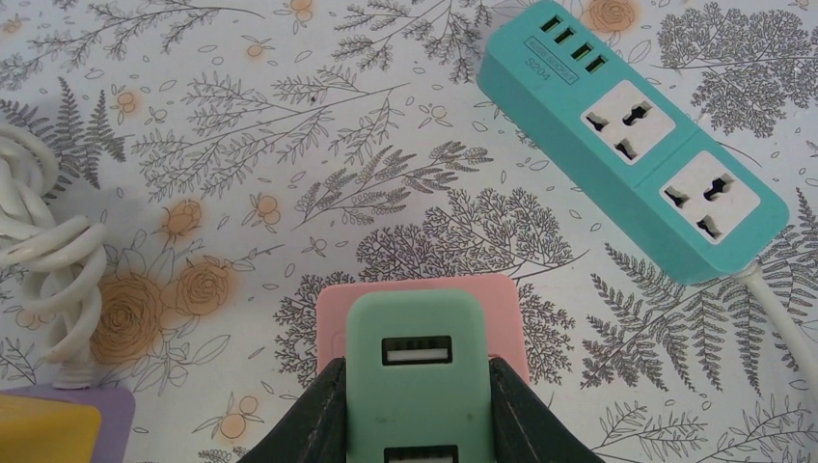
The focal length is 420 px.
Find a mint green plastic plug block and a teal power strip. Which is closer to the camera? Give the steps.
Mint green plastic plug block: at (419, 386), depth ≈ 7.3 cm
Teal power strip: at (696, 211), depth ≈ 18.5 cm
Compare the depths: 7.3 < 18.5
Closer to the camera: mint green plastic plug block
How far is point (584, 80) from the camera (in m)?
0.20
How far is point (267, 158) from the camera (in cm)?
22.7
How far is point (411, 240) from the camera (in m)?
0.21
